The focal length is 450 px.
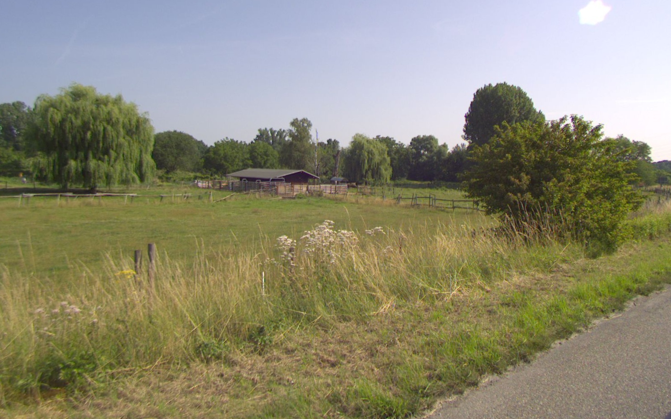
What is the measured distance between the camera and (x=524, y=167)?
41.3ft

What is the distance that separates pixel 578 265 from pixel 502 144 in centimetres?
501

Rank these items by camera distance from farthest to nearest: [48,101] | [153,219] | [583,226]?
[48,101]
[153,219]
[583,226]

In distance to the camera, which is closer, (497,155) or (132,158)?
(497,155)

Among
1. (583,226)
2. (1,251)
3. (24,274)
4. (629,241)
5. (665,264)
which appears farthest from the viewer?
(1,251)

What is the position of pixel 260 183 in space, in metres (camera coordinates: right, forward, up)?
(-11.05, 65.36, 3.73)

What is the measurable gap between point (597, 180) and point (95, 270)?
1562 cm

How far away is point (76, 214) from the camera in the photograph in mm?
34585

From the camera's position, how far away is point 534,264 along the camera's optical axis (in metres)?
8.80

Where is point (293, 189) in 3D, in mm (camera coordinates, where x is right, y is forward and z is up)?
(-6271, 66186, 2906)

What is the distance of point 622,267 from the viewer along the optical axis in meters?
8.98

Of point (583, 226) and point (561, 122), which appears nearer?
point (583, 226)

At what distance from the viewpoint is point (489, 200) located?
41.0ft

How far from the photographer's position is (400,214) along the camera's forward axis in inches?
1516

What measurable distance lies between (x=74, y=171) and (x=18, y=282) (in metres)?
46.3

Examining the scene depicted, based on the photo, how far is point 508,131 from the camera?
13.7 metres

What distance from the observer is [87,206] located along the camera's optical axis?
41780mm

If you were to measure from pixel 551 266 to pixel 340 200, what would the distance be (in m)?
48.1

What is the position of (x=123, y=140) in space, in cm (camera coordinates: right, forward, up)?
(-2604, 5426, 810)

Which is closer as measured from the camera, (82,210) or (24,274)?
(24,274)

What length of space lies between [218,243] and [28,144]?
4500cm

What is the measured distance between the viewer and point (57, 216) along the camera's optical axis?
32940mm

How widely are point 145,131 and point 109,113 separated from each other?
5.72m
